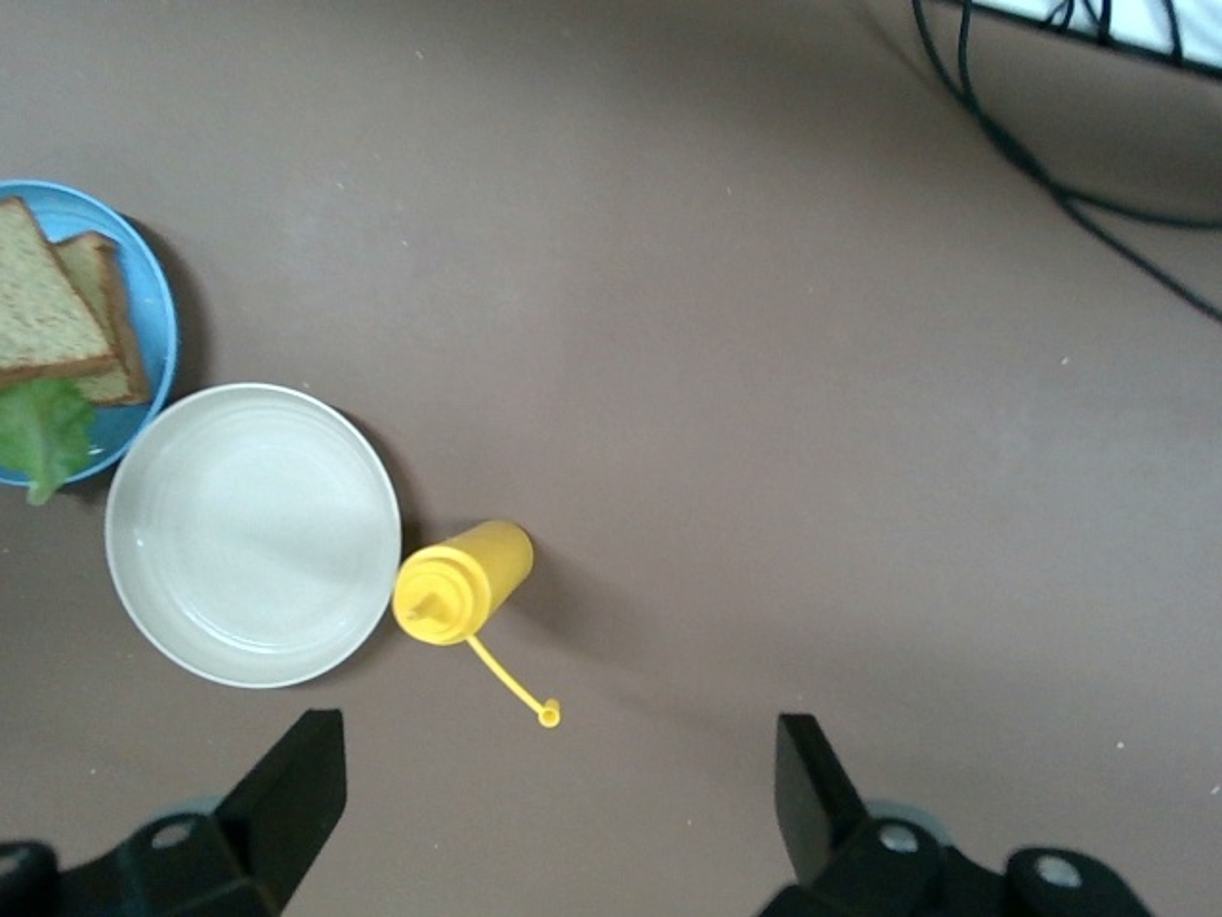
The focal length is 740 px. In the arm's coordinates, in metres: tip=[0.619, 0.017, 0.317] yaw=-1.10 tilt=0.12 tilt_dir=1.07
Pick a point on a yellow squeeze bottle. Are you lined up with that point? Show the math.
Yellow squeeze bottle: at (451, 583)
Going straight down, the gripper lands at: (627, 543)
Gap right in the picture ≈ -0.075 m
Gap up in the picture ≈ 0.000 m
Picture right, in the arm's axes = (cos(yaw), sin(yaw)) = (cos(-1.10), sin(-1.10)) = (0.454, -0.891)
Picture up, in the arm's axes = (-sin(yaw), cos(yaw)) = (0.891, 0.454)
Move = gap right * picture right + gap up * picture up = -0.075 * (0.454, -0.891) + 0.000 * (0.891, 0.454) = (-0.034, 0.067) m
New position = tip + move = (0.619, 0.017) + (-0.034, 0.067) = (0.585, 0.084) m
Length of the move = sqrt((-0.034)^2 + 0.067^2) = 0.075 m
Lined up (within 0.02 m)? 0.075 >= 0.02, so no
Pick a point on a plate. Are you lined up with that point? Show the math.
Plate: at (252, 507)
Going straight down, the gripper lands at: (627, 543)
Gap right in the picture ≈ -0.250 m
Gap up in the picture ≈ 0.025 m
Picture right, in the arm's axes = (cos(yaw), sin(yaw)) = (cos(-1.10), sin(-1.10)) = (0.454, -0.891)
Picture up, in the arm's axes = (-sin(yaw), cos(yaw)) = (0.891, 0.454)
Move = gap right * picture right + gap up * picture up = -0.250 * (0.454, -0.891) + 0.025 * (0.891, 0.454) = (-0.091, 0.234) m
New position = tip + move = (0.619, 0.017) + (-0.091, 0.234) = (0.528, 0.251) m
Length of the move = sqrt((-0.091)^2 + 0.234^2) = 0.251 m
Lined up (within 0.02 m)? 0.251 >= 0.02, so no
